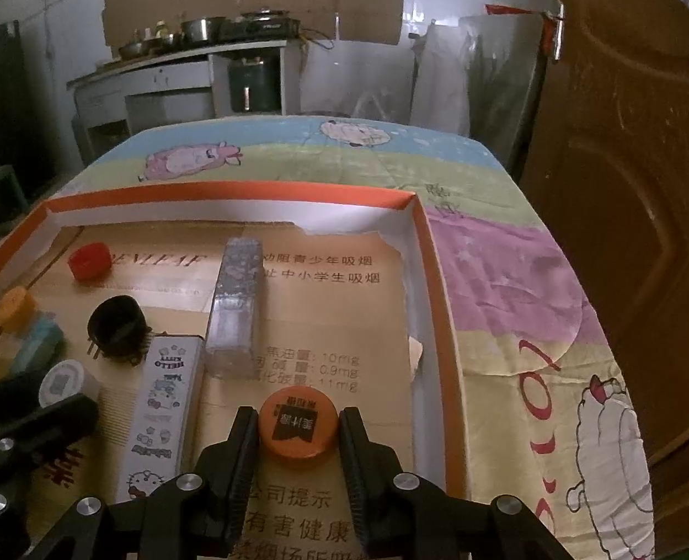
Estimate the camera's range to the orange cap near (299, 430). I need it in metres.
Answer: 0.107 metres.
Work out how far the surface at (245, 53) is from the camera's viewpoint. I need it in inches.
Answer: About 49.9 inches from the camera.
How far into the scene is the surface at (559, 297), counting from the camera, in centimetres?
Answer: It's about 20.2 centimetres away.
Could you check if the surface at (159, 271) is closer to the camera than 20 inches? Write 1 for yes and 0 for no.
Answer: 1
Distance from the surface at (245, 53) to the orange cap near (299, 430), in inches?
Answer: They're about 65.1 inches apart.
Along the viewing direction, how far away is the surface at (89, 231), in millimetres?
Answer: Maybe 215 millimetres.
